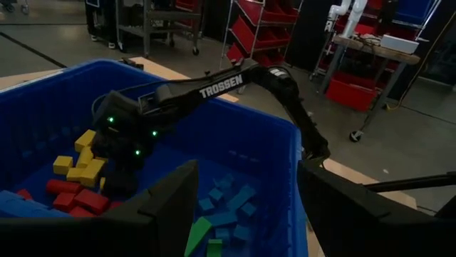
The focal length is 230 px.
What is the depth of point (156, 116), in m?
0.435
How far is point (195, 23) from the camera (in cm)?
372.8
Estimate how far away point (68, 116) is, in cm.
55.6
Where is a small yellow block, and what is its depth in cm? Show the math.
Location: (62, 165)
Opposite edges: (62, 155), (62, 174)
Size in the image = 174 - 155 = 19 px
Real size: about 4.3 cm
Distance = focal length * real size / size in the image = 230 * 4.3 / 19 = 52.1 cm
